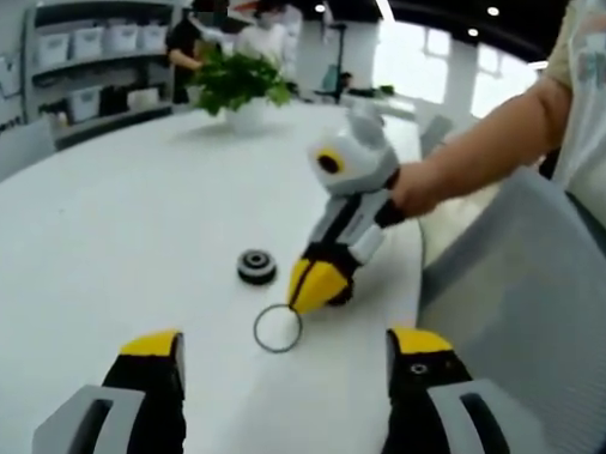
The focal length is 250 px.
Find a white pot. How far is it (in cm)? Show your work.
Location: (244, 121)
Edge pixels: (229, 125), (265, 111)
Size in pixels = sqrt((265 - 229)^2 + (125 - 111)^2) = 39 px
Physical size: about 13.2 cm
Depth = focal length * physical size / size in pixels = 250 * 13.2 / 39 = 84.6 cm
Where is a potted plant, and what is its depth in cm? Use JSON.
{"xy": [242, 85], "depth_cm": 72.0}
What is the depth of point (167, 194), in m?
0.438
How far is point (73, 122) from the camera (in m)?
1.558
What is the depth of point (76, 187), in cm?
45.7
